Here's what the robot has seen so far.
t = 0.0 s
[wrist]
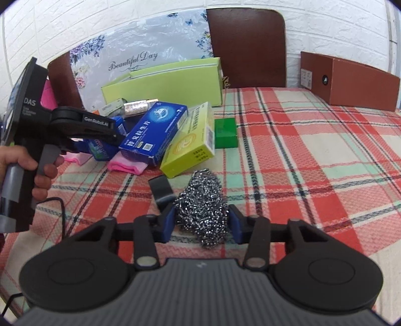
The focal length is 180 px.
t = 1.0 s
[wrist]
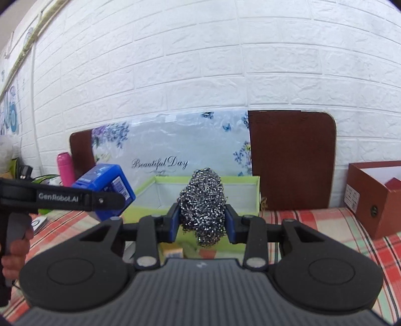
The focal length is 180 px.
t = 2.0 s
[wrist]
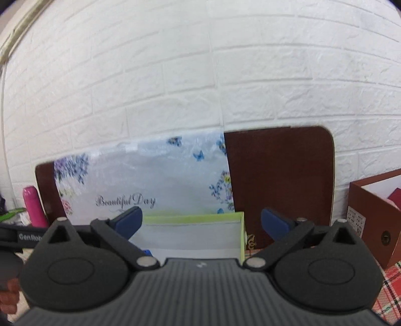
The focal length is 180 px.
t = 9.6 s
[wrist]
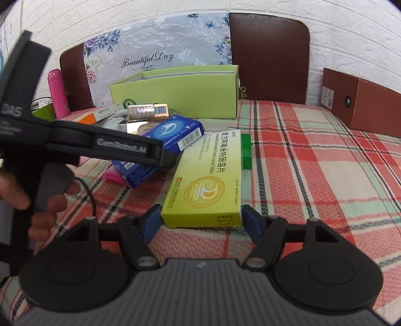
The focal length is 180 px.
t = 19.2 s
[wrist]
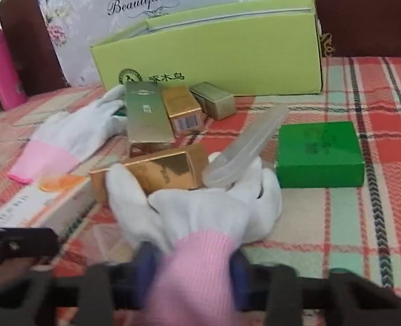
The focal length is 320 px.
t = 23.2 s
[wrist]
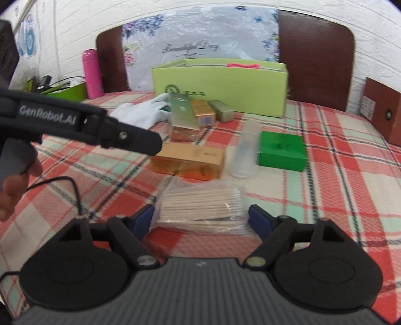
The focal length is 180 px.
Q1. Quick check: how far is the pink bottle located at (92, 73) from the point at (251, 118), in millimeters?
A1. From the pink bottle located at (92, 73) to the point at (251, 118) it is 588 mm.

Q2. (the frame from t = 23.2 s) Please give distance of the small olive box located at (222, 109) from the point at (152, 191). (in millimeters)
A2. In the real scene, the small olive box located at (222, 109) and the point at (152, 191) are separated by 189 mm, point to point.

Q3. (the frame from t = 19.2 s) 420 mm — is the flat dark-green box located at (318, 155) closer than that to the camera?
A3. Yes

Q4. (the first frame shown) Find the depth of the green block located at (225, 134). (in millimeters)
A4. From where the picture was taken, the green block located at (225, 134) is about 259 mm away.

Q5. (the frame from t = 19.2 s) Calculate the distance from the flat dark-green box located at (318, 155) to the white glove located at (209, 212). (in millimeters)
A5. The flat dark-green box located at (318, 155) and the white glove located at (209, 212) are 101 mm apart.

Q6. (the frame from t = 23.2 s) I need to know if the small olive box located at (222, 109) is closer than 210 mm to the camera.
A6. No

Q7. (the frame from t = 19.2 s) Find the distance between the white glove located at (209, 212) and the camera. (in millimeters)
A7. The white glove located at (209, 212) appears at a camera distance of 146 mm.

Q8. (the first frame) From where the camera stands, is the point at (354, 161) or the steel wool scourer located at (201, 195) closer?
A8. Comparing the point at (354, 161) and the steel wool scourer located at (201, 195), the smaller distance from the camera belongs to the steel wool scourer located at (201, 195).

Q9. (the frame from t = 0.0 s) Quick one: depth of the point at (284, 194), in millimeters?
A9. The distance between the lens and the point at (284, 194) is 180 mm.

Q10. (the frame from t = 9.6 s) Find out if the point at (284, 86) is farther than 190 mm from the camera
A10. Yes

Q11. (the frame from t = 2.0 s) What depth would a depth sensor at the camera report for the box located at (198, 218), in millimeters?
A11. The range from the camera to the box located at (198, 218) is 350 mm.

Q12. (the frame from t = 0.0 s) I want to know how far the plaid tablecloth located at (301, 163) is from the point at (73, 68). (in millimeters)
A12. A straight line from the plaid tablecloth located at (301, 163) to the point at (73, 68) would be 715 mm long.

